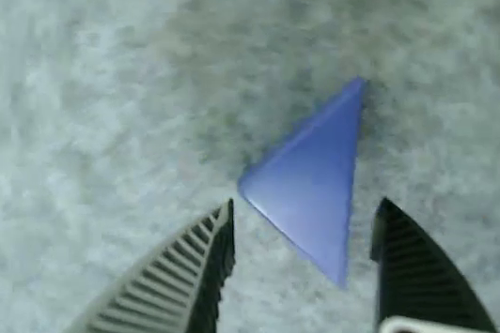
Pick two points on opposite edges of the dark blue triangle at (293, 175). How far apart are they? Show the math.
Actual size ≈ 3.5 cm
Edge pixels: (247, 171), (352, 182)
Apparent size = √((352 − 247)² + (182 − 171)²) = 106 px
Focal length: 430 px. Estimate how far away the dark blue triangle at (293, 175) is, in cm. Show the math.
Distance = focal length × actual size / apparent size = 430 × 3.5 / 106 = 14.2 cm
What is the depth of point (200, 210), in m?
0.15
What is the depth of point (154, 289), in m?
0.09
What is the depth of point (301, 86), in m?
0.14
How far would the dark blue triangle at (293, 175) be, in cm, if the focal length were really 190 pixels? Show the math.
Distance = focal length × actual size / apparent size = 190 × 3.5 / 106 = 6.3 cm
